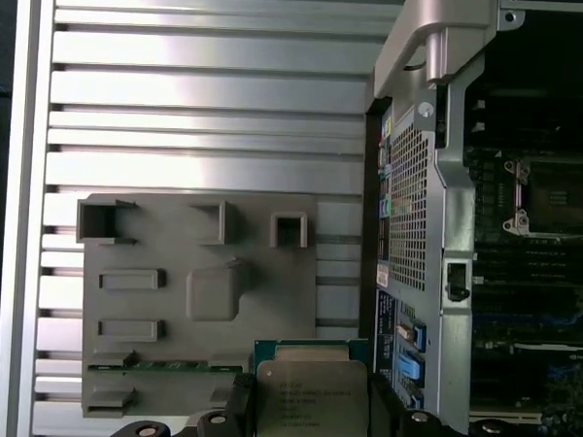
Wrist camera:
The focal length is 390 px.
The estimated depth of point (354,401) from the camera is 0.138 meters.
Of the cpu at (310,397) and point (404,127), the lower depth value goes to the cpu at (310,397).
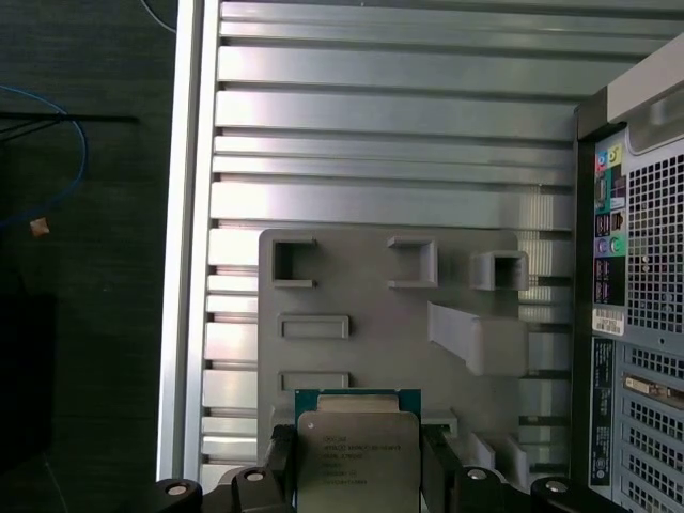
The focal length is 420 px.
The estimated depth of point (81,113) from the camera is 1.223 meters.
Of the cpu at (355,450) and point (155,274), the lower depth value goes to the cpu at (355,450).
